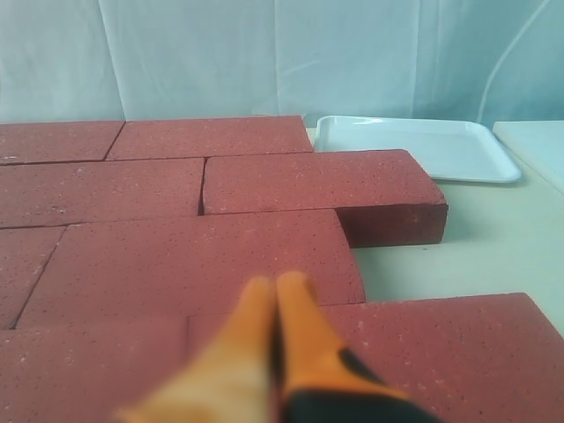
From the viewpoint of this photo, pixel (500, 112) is 73.4 centimetres away.
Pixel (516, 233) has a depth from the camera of 45.7 centimetres.
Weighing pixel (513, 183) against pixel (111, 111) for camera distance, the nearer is pixel (513, 183).
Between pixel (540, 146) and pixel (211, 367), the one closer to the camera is pixel (211, 367).
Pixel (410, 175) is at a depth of 45.9 centimetres.
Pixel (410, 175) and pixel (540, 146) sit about 27.4 centimetres from each other.
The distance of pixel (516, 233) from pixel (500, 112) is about 35.2 centimetres.
